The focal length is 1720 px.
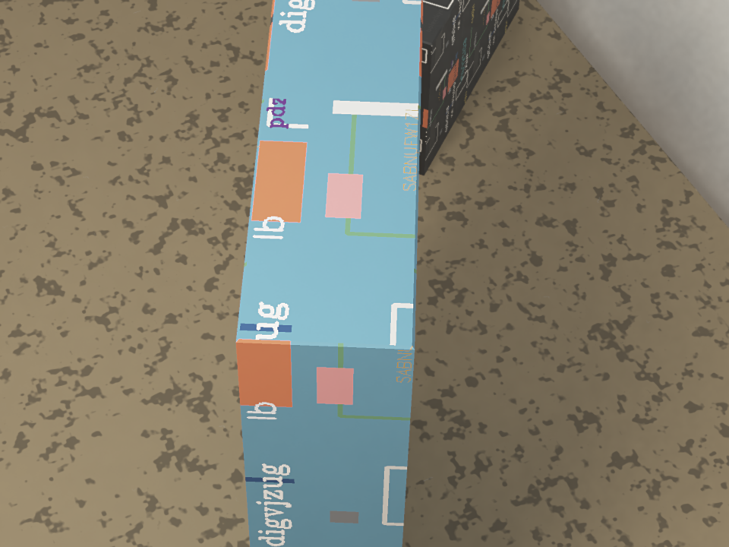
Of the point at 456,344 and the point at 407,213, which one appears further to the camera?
the point at 456,344

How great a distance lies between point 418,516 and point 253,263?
34.1 cm

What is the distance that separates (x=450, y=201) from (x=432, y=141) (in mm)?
36

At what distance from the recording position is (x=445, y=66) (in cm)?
94.7

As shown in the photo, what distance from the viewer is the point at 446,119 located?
990mm

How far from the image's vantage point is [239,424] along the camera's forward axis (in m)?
0.87

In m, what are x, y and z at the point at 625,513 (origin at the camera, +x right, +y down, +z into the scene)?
(0.128, 0.118, 0.843)

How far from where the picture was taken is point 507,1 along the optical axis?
103.9cm

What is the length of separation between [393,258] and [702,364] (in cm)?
41.3

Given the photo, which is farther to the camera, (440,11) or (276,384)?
(440,11)

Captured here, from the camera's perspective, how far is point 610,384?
89.3 cm

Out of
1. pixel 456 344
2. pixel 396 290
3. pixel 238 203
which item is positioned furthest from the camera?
pixel 238 203

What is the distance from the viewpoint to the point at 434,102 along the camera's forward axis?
0.95 metres

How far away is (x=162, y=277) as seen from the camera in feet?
3.06

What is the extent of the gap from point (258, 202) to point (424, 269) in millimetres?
403

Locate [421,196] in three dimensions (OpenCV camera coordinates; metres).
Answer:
(0.032, -0.044, 0.975)

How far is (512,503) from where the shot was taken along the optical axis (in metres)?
0.85

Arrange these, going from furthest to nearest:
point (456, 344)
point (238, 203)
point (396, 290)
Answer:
point (238, 203) → point (456, 344) → point (396, 290)

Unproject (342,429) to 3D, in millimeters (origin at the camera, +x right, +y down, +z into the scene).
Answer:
(-7, 49, 542)

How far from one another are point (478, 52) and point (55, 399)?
32.5 cm

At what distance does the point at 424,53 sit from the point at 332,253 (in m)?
0.40

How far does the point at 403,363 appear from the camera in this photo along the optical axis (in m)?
0.51
